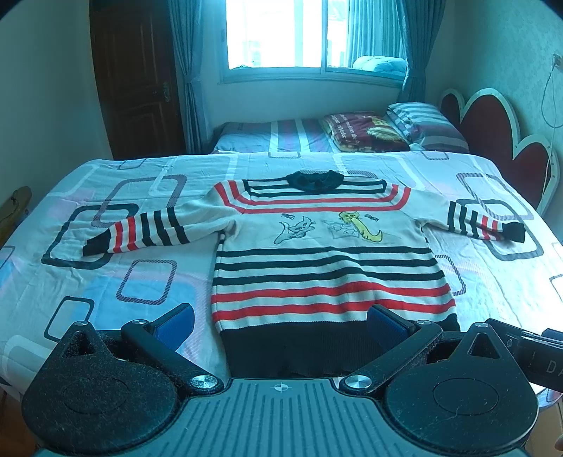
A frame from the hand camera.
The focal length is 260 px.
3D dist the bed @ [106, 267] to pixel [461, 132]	243.1cm
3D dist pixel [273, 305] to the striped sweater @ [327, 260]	14.0cm
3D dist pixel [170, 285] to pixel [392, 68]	267.3cm
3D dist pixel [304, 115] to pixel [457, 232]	189.1cm
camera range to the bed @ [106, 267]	47.2cm
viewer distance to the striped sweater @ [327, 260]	48.8cm
